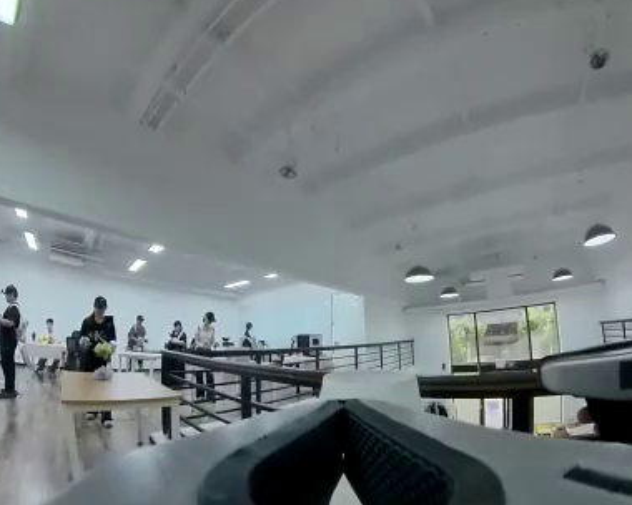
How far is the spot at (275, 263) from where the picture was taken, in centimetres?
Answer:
About 406.8 centimetres.
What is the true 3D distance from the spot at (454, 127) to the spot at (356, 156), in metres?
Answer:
About 1.427 metres.
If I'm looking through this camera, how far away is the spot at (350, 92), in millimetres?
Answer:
About 2556 millimetres.
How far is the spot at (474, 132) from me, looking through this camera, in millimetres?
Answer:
About 2917 millimetres.
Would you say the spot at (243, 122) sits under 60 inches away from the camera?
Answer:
No.
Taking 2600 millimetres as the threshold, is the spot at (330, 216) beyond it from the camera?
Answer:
Yes.
